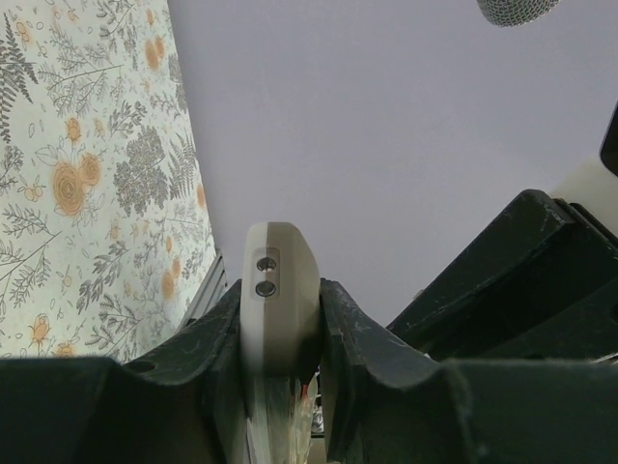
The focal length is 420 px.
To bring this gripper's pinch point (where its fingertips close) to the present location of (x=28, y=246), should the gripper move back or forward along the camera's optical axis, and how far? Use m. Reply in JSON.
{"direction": "forward", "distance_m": 0.142}

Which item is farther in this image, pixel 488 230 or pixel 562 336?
pixel 488 230

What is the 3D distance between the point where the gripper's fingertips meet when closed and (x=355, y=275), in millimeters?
675

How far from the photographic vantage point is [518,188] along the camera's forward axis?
2.415ft

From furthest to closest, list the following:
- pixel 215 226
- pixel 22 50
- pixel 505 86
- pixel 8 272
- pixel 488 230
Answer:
1. pixel 215 226
2. pixel 505 86
3. pixel 22 50
4. pixel 8 272
5. pixel 488 230

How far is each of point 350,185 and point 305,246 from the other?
0.634 m

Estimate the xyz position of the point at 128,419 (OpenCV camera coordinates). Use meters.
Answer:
(-0.018, 0.019, 0.040)

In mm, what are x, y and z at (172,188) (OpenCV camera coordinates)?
(-194, -62, 582)

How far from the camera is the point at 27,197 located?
29.6 centimetres

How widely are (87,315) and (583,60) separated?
765 millimetres

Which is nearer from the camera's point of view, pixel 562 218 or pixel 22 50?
pixel 562 218

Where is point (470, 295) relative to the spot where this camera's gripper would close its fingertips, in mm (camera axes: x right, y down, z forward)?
(72, 5, 21)

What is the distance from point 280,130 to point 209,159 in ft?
0.450

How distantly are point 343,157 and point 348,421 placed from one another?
2.213 ft

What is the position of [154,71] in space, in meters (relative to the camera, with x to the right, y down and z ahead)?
(-0.208, -0.217, 0.553)

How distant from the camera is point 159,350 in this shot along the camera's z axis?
82 mm

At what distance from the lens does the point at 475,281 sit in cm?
17.0

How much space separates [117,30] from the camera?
0.455 m

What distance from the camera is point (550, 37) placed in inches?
25.23

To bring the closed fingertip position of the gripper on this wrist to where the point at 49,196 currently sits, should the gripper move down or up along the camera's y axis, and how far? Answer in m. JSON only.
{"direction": "up", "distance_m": 0.048}

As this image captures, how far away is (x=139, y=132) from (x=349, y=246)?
435mm

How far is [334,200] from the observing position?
75.7cm

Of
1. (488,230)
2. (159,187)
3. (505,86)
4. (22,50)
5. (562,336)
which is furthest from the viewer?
(505,86)

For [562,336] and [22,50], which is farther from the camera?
[22,50]

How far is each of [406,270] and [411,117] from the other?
0.937ft

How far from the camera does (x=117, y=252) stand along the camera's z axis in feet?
1.360

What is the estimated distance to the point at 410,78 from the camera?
0.674 m
